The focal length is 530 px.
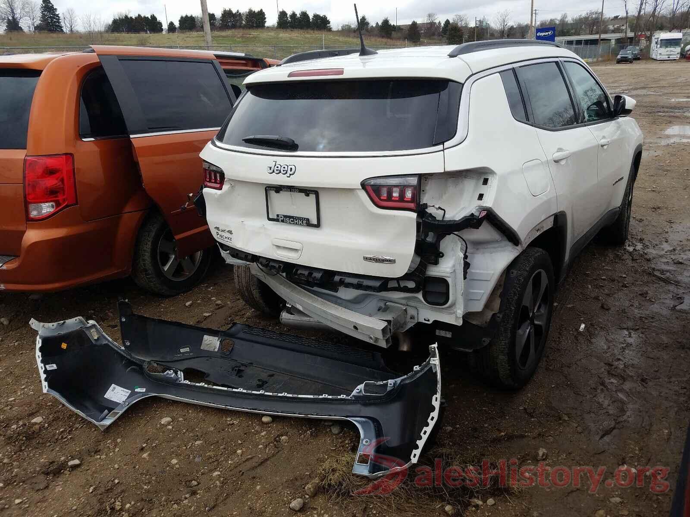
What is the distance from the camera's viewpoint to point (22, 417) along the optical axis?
121 inches

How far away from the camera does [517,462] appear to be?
2.60 metres

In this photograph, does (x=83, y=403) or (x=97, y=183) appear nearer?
(x=83, y=403)

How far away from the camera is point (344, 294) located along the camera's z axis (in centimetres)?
276

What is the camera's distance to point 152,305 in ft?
14.6

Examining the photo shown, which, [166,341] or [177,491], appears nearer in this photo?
[177,491]

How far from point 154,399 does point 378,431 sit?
1.47m

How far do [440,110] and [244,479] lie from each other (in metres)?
2.00

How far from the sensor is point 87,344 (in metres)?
3.15

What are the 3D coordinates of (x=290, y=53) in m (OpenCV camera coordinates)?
(-3.26, -12.28, 31.45)

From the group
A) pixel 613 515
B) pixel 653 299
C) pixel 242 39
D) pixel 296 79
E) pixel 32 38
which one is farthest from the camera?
pixel 242 39

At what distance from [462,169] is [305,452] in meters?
1.62

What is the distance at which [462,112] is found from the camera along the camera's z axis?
96.0 inches

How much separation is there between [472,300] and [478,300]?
1.0 inches

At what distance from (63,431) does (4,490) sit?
1.45 ft

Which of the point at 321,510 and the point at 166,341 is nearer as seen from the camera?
the point at 321,510

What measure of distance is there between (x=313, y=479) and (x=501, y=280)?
4.47 feet

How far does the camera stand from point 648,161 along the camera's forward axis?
30.0 ft

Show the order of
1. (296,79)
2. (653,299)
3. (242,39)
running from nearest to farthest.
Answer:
(296,79) < (653,299) < (242,39)

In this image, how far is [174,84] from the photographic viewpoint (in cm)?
447

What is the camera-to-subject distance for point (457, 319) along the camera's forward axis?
96.6 inches

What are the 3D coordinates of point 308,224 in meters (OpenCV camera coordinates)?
(-0.18, -0.17, 2.62)

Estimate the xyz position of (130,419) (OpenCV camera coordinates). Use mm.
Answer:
(-1235, 928, 3023)
